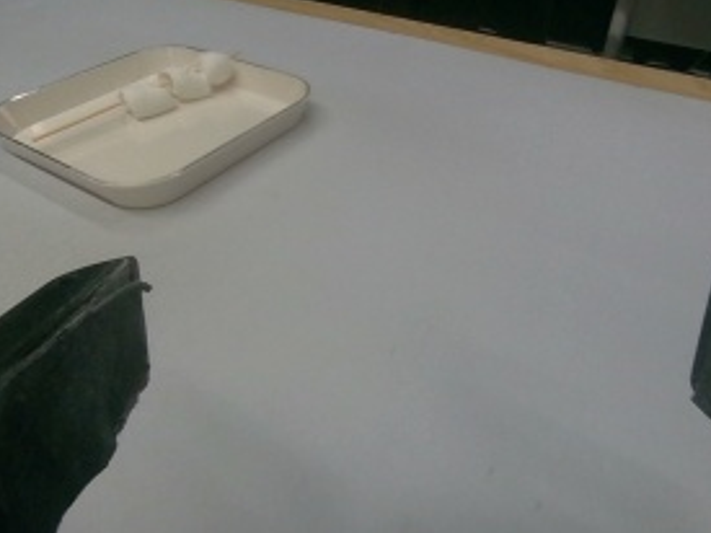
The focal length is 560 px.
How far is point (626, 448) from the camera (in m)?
0.178
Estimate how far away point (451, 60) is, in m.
0.431
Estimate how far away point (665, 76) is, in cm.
43.6
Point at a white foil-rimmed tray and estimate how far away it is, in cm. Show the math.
Position in the image: (135, 161)
Edge pixels: (42, 167), (290, 75)
Span in the image = √((290 − 42)² + (167 − 75)²) = 265 px
Real span ≈ 15.7 cm
Depth = focal length × real span / span in the image = 560 × 15.7 / 265 = 33.2 cm
